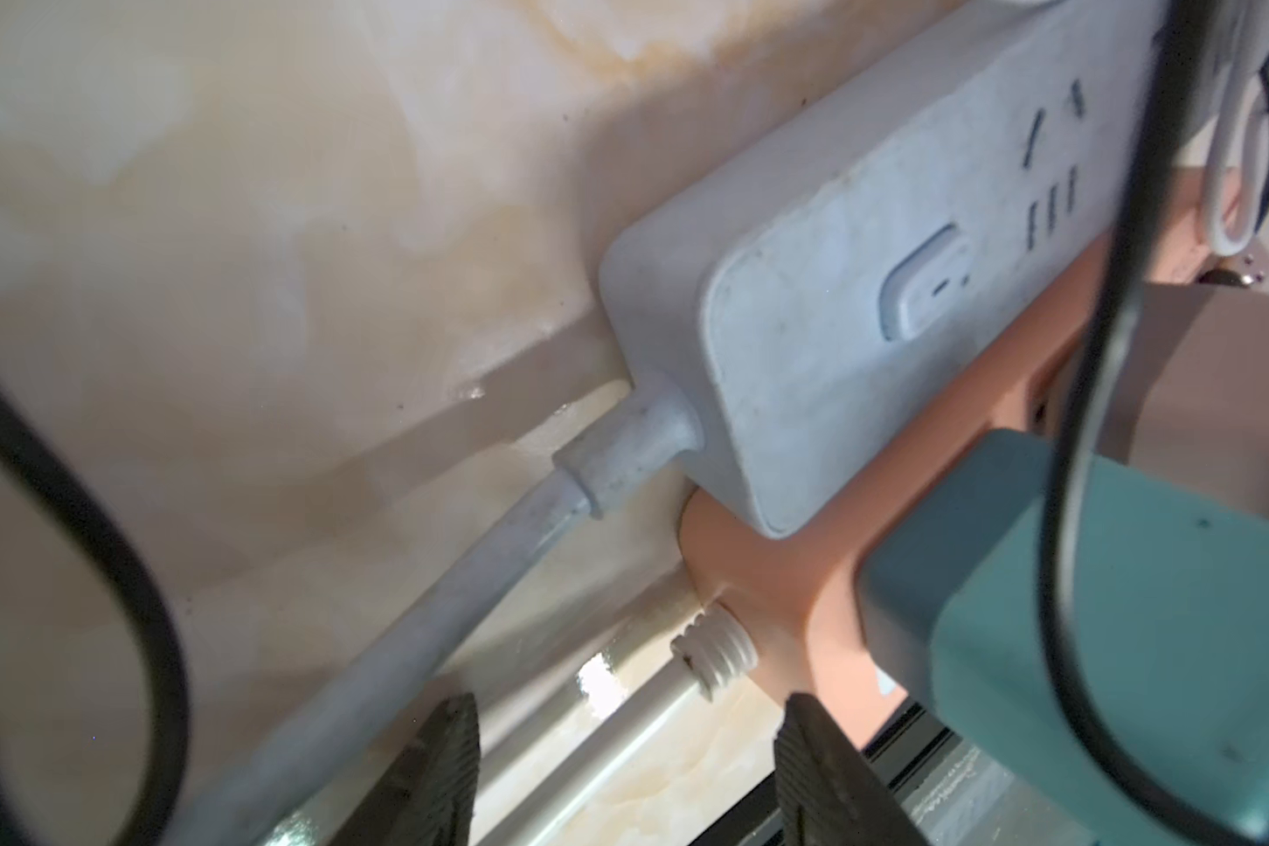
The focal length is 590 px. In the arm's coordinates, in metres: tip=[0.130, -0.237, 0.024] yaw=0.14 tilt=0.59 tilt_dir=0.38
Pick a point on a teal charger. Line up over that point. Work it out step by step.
Teal charger: pixel (1233, 613)
Spot straight below the gripper: (575, 683)
Error right in the image ≈ 0.050 m
Error up in the image ≈ 0.035 m
Image right, in the arm's axes = (cos(yaw), sin(yaw)) = (cos(0.14), sin(0.14)) = (0.990, 0.140)
Image up, in the arm's axes = (-sin(yaw), cos(yaw)) = (-0.140, 0.990)
Move = error right · image right + error up · image up = 0.050 · (0.990, 0.140) + 0.035 · (-0.140, 0.990) = (0.045, 0.042) m
New position = tip + move = (0.130, -0.237) + (0.045, 0.042) = (0.175, -0.195) m
Distance to move = √(0.045² + 0.042²) = 0.062 m
Lined up to begin with (within 0.02 m)? 0.062 ≥ 0.02, so no
